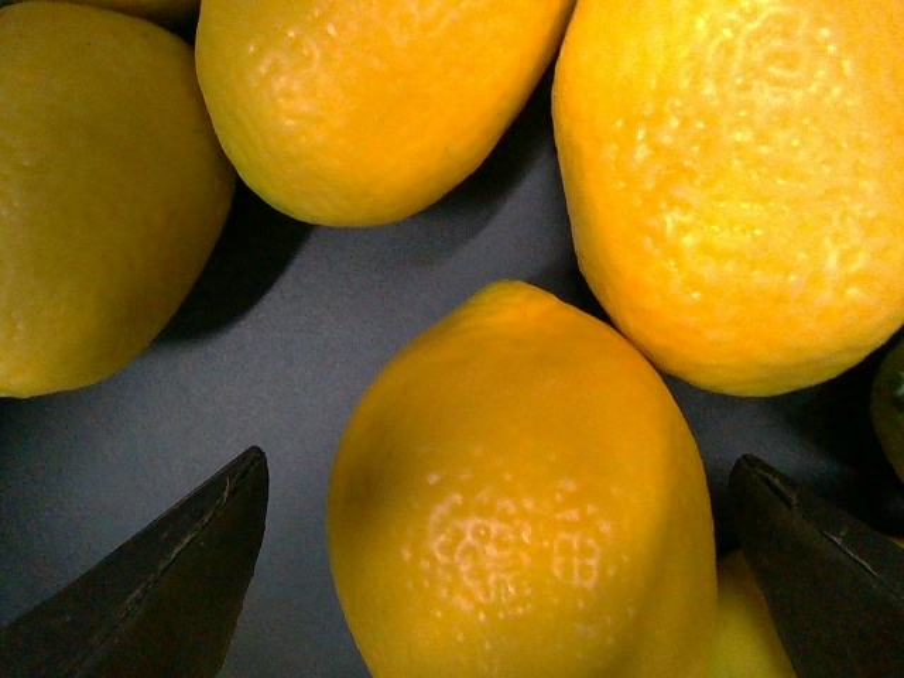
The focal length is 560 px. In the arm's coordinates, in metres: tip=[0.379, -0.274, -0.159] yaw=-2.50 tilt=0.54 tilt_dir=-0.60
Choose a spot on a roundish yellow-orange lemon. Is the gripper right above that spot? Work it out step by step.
Roundish yellow-orange lemon: at (521, 493)
Where the gripper would land: (496, 471)
Offset right in the picture: about 0.006 m
Offset up in the picture: about 0.004 m
Picture right, in the arm's axes = (cos(yaw), sin(yaw)) = (cos(-2.50), sin(-2.50)) = (-0.801, -0.598)
Picture up, in the arm's axes = (-sin(yaw), cos(yaw)) = (0.598, -0.801)
Move = offset right * picture right + offset up * picture up = 0.006 * (-0.801, -0.598) + 0.004 * (0.598, -0.801) = (-0.002, -0.007) m
New position = tip + move = (0.379, -0.274) + (-0.002, -0.007) = (0.377, -0.281) m
Distance to move = sqrt((-0.002)^2 + (-0.007)^2) = 0.007 m
Lined up (within 0.02 m)? 0.007 < 0.02, so yes
